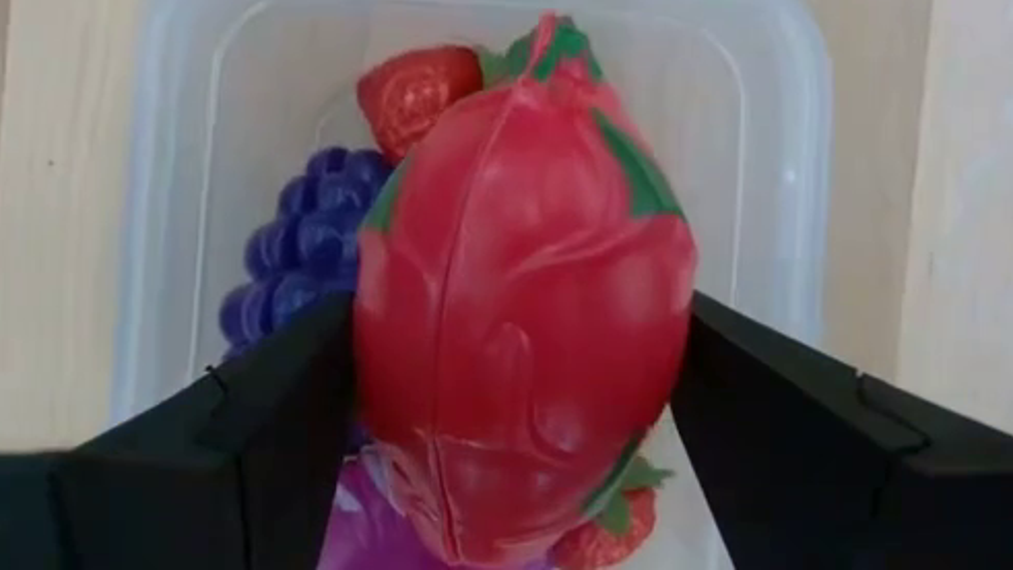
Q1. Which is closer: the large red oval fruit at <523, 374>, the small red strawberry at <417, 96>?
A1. The large red oval fruit.

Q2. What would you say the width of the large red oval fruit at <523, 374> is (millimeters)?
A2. 47 millimeters.

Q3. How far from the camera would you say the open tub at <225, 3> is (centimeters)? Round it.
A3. 17 centimeters.

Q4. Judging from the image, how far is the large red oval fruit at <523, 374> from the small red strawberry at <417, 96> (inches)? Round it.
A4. 3 inches.

